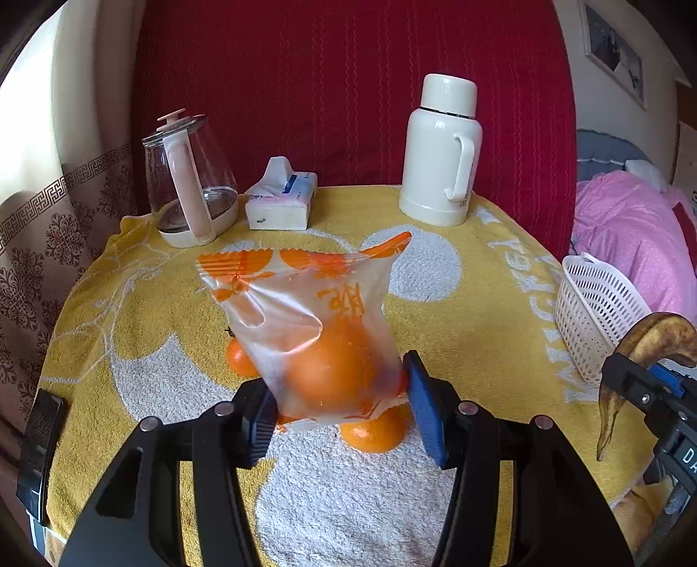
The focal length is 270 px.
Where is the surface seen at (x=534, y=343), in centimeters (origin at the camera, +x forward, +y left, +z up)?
(23.5, -20.5, -6.0)

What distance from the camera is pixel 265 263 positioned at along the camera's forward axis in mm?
91

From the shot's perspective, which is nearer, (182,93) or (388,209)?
(388,209)

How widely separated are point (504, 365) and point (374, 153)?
709 millimetres

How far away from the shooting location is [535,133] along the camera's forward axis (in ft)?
2.287

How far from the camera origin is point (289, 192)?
376 millimetres

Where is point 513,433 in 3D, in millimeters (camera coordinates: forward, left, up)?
(63, -53, -46)

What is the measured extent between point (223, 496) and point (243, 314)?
5.9 centimetres

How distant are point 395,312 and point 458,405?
0.195m

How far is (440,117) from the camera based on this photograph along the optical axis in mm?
313

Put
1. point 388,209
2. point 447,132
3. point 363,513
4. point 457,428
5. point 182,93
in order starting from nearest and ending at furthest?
point 457,428 < point 363,513 < point 447,132 < point 388,209 < point 182,93

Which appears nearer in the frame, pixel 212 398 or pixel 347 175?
pixel 212 398

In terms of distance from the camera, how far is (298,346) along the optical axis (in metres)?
0.088

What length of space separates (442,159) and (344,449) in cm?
37.7

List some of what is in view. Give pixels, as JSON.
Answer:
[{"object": "basket", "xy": [597, 314]}, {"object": "banana", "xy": [649, 345]}]

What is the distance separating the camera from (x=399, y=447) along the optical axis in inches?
6.70

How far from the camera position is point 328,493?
0.144m

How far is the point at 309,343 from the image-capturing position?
8.8 cm
